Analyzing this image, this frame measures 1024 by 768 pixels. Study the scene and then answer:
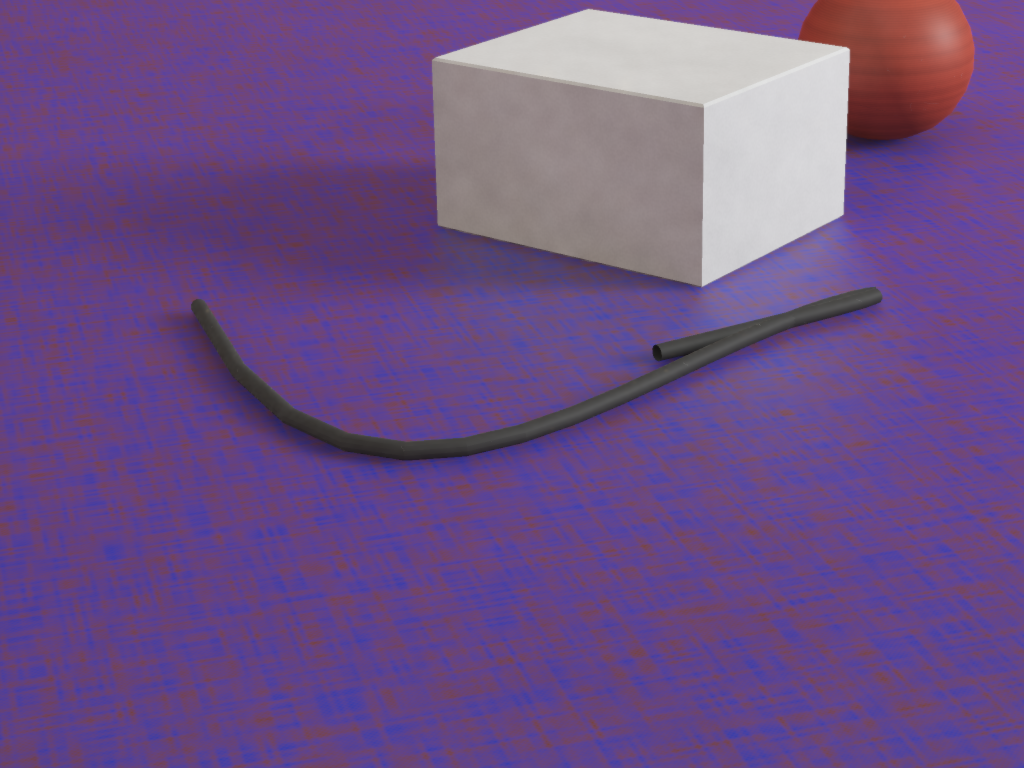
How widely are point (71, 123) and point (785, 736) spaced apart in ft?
1.59

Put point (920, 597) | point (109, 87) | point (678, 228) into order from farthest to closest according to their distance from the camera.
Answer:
point (109, 87) → point (678, 228) → point (920, 597)

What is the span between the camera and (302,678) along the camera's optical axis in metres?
0.42

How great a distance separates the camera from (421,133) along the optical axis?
30.54 inches

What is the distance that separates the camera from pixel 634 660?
42.3 cm

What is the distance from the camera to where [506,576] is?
17.97 inches

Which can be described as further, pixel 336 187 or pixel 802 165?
pixel 336 187

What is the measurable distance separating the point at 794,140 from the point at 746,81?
0.03 meters

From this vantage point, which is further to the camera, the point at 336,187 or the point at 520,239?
the point at 336,187

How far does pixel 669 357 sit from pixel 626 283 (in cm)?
6.2

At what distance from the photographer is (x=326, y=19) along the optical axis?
3.114ft

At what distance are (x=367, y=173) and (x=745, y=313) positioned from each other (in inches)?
7.18

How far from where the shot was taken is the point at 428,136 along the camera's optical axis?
2.532 feet

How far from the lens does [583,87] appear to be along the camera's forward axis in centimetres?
62.2

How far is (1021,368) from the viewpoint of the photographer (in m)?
0.56

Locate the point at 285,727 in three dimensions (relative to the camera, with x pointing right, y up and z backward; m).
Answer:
(-0.042, -0.064, -0.402)

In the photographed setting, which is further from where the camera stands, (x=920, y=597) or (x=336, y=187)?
(x=336, y=187)

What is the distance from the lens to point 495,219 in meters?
0.66

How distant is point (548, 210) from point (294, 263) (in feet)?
0.26

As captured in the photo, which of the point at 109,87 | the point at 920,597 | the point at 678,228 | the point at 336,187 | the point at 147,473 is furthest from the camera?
the point at 109,87

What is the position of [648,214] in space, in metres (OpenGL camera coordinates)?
(0.040, 0.049, -0.622)

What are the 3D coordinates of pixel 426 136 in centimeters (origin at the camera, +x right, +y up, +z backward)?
(-3.1, 8.9, -77.2)

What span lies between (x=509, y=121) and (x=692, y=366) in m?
0.12
